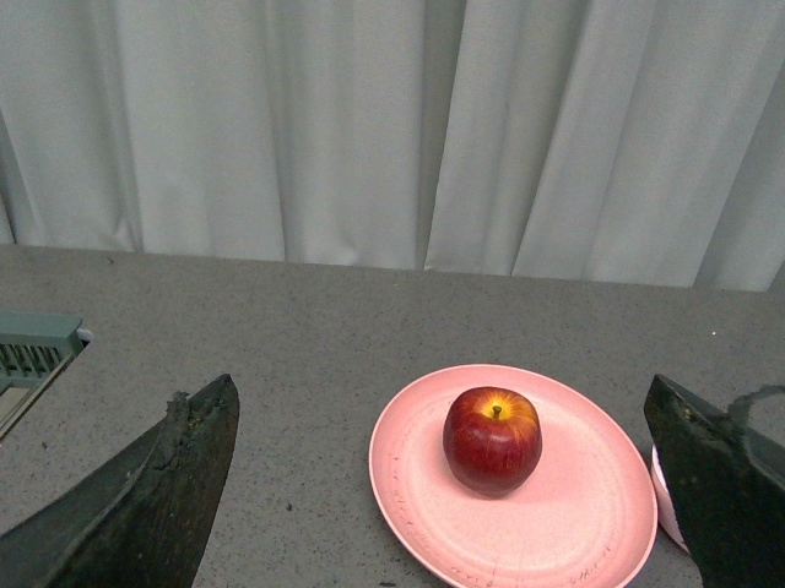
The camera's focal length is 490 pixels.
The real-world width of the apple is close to 7.3 centimetres.
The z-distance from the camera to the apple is 35.7 centimetres.
